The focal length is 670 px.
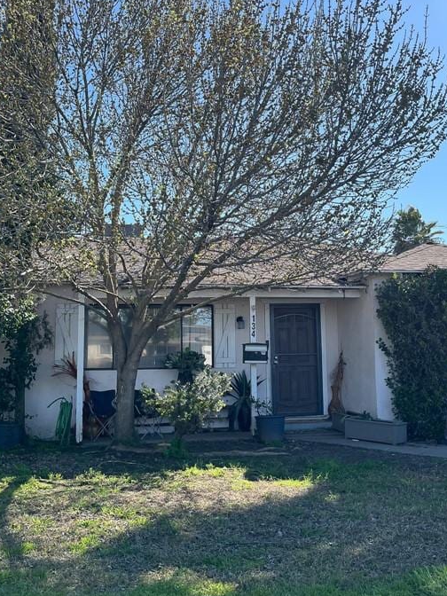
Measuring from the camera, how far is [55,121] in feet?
29.4

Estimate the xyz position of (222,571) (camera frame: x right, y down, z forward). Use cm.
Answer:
(-1, 211, 521)

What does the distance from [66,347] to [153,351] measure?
5.58 ft

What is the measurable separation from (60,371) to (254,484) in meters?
5.19

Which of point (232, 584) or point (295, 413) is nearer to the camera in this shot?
point (232, 584)

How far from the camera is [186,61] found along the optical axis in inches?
327

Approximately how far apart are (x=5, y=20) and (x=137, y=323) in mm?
4663

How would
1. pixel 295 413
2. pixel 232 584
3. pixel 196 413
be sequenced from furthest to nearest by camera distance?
pixel 295 413
pixel 196 413
pixel 232 584

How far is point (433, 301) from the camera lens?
11.3 meters

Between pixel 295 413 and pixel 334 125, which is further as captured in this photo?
pixel 295 413

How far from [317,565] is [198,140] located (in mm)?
5150

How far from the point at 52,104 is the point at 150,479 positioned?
5.03m

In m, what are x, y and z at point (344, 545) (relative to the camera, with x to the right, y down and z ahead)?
(1.05, 2.14, 5.78)

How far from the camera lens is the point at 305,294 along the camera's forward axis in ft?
42.9

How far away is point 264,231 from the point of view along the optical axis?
28.9 feet

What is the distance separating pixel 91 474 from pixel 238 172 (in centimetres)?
436

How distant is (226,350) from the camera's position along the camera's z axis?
13.4m

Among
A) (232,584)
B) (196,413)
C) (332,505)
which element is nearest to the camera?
(232,584)

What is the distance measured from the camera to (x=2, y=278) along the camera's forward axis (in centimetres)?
858

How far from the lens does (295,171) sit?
8.48 meters

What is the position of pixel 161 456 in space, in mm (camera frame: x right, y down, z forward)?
(-917, 2361, 10060)

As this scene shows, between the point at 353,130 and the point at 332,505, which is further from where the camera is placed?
the point at 353,130

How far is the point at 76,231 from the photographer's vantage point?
8.87 metres
